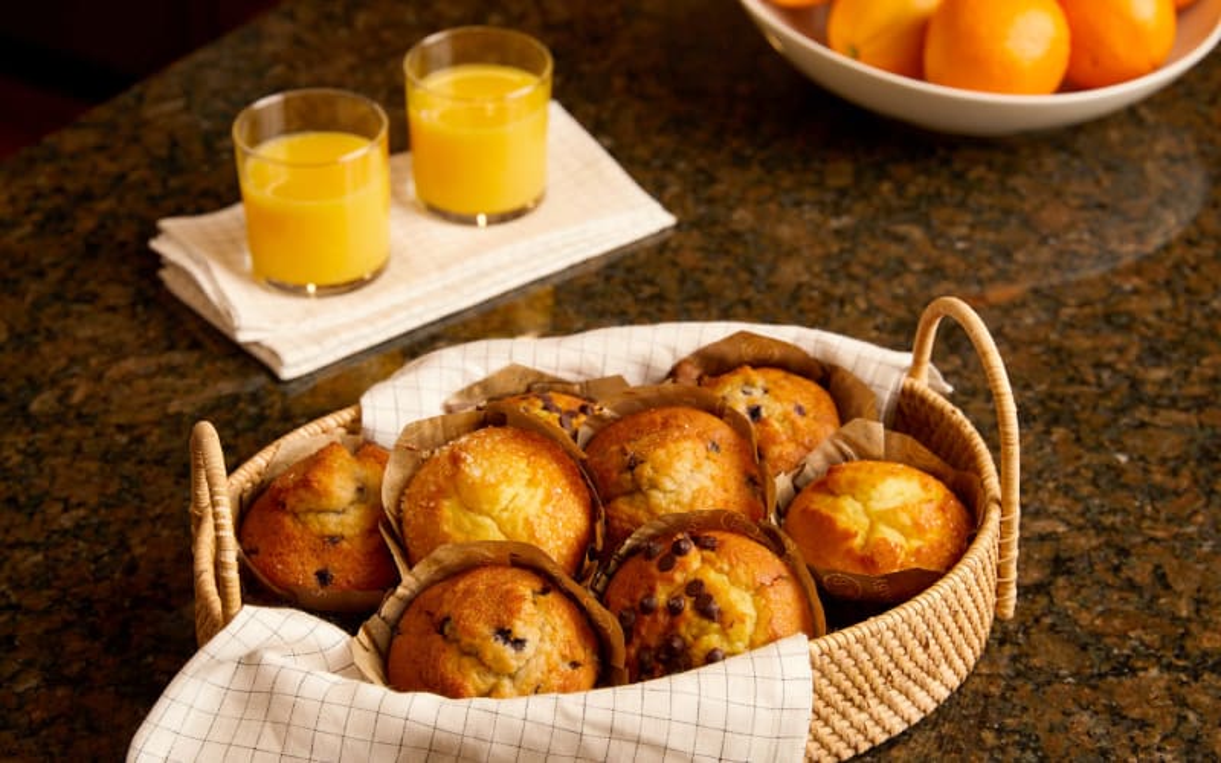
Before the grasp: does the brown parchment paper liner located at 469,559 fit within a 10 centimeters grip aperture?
yes
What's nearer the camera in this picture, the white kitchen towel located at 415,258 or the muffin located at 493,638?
The muffin is in front.
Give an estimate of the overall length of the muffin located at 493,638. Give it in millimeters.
close to 68 millimeters
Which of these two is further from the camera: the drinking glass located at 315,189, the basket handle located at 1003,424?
Looks like the drinking glass.
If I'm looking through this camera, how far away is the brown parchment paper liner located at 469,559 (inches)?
That's 30.2 inches.
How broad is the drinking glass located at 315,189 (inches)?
Maybe 2.6 inches.
